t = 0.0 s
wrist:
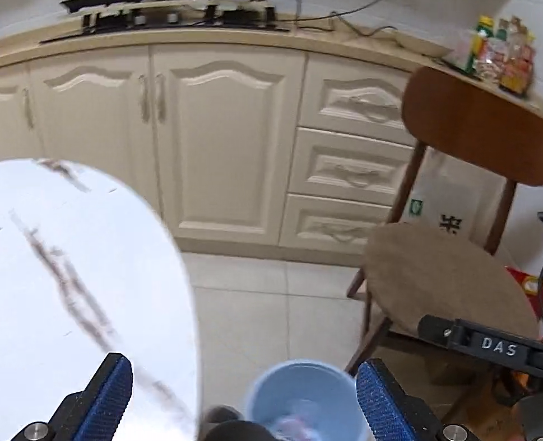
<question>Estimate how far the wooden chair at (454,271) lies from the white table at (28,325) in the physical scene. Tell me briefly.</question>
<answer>Around 0.768 m.</answer>
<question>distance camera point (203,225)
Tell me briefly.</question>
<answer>Point (203,225) sits about 1.164 m away.</answer>
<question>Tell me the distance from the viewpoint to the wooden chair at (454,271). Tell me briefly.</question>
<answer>It's 0.705 m away.</answer>
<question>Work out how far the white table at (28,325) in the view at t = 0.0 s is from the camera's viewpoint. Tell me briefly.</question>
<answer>It's about 0.187 m away.</answer>
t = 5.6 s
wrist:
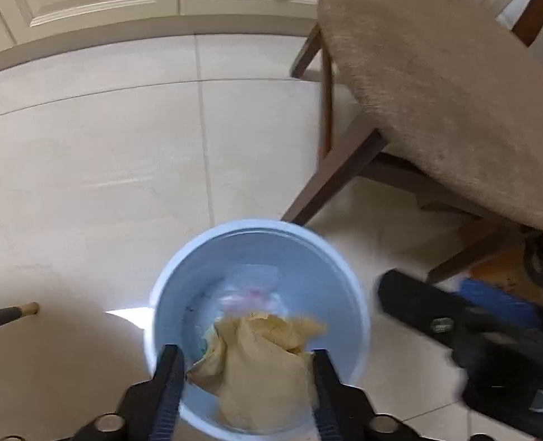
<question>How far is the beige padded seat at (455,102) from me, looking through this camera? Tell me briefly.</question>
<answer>The depth is 0.300 m.</answer>
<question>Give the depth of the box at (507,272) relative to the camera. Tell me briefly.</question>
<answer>It's roughly 0.642 m from the lens.</answer>
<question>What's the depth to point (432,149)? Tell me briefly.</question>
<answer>0.271 m or so.</answer>
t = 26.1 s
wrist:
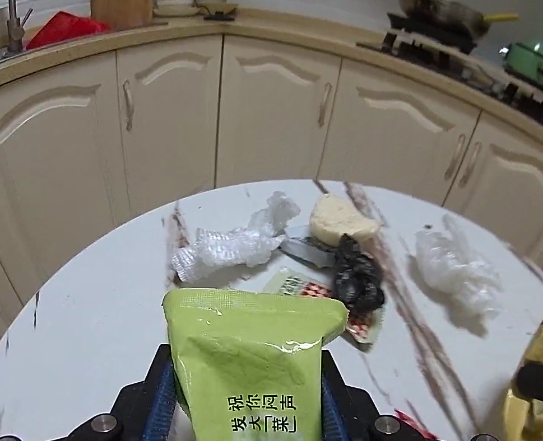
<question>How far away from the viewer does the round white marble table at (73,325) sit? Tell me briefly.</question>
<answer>It's 0.200 m away.</answer>
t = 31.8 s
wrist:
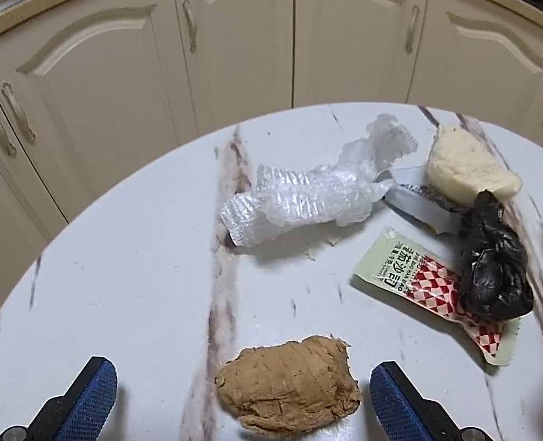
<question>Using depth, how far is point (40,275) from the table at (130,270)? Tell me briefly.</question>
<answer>They're about 0.064 m apart.</answer>
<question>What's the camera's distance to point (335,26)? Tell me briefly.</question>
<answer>I'd estimate 0.932 m.</answer>
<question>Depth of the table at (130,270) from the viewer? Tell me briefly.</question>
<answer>The camera is 0.187 m from the table at (130,270).</answer>
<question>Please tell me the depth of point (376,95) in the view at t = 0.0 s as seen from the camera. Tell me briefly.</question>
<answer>The depth is 0.901 m.</answer>
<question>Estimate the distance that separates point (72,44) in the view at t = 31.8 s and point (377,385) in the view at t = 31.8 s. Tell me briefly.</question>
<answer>About 0.726 m, straight-line.</answer>
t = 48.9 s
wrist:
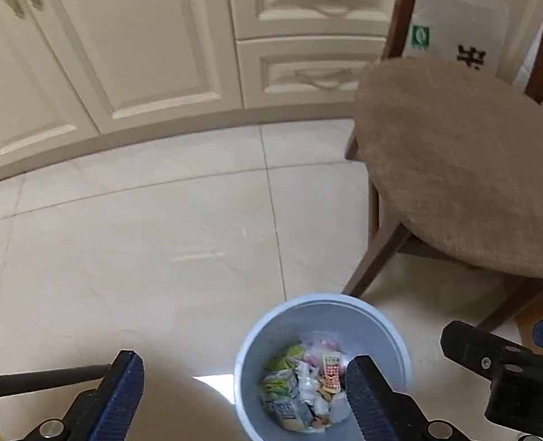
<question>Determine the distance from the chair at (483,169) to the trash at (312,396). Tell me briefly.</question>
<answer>Around 0.481 m.</answer>
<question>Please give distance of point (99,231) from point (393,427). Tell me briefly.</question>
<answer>Approximately 0.911 m.</answer>
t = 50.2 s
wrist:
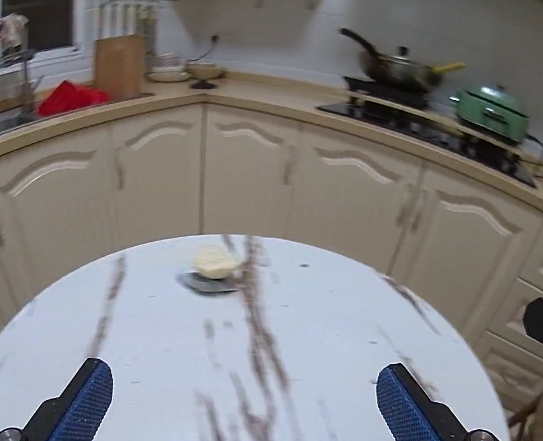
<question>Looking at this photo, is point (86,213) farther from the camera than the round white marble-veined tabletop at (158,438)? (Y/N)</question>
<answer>Y.</answer>
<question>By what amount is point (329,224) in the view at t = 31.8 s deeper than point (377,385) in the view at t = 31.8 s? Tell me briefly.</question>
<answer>0.084 m.</answer>
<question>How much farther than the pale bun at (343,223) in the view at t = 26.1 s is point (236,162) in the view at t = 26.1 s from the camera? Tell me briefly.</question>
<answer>Around 0.988 m deeper.</answer>
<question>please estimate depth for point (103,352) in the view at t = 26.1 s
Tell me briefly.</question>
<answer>I'd say 0.190 m.</answer>
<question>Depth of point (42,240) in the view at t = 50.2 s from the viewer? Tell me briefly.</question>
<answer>Around 0.913 m.</answer>
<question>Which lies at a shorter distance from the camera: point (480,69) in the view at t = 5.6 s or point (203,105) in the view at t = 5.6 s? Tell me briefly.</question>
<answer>Point (480,69) in the view at t = 5.6 s is in front.</answer>
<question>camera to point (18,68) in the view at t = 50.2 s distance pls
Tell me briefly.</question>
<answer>Looks like 1.094 m.</answer>
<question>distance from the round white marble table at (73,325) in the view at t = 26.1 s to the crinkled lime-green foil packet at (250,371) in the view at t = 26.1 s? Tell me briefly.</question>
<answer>I get 0.157 m.</answer>
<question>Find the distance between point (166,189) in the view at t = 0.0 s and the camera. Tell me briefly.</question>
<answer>1.078 m, roughly.</answer>
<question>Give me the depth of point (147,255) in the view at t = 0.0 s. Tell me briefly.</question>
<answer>The camera is 0.247 m from point (147,255) in the view at t = 0.0 s.</answer>
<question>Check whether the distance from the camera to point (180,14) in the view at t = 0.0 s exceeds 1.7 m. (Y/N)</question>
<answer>N.</answer>
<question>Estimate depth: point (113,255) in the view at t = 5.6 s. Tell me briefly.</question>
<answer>Depth: 0.621 m.</answer>
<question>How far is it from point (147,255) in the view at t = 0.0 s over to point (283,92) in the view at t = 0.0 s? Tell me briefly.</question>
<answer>0.760 m or so.</answer>
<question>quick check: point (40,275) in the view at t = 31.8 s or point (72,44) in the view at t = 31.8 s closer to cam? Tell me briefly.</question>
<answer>Point (40,275) in the view at t = 31.8 s sits closer.</answer>
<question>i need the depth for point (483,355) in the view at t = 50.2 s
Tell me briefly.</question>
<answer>It's roughly 1.125 m from the lens.</answer>
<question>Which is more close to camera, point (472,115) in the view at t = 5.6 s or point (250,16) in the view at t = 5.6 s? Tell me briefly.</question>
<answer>Point (472,115) in the view at t = 5.6 s.</answer>
